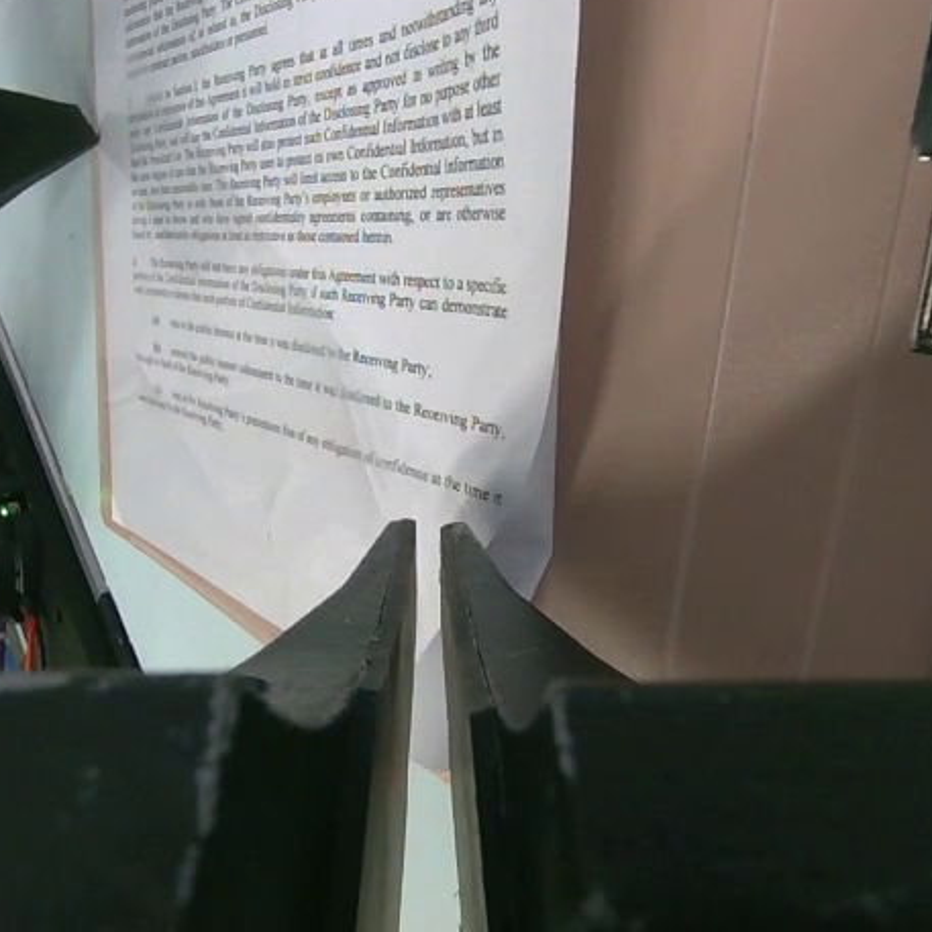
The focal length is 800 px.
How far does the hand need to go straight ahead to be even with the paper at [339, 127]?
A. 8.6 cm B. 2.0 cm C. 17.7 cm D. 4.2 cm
A
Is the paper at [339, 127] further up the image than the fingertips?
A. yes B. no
A
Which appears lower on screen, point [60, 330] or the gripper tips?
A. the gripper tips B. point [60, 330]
A
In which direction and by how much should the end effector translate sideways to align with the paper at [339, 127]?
2.0 cm left
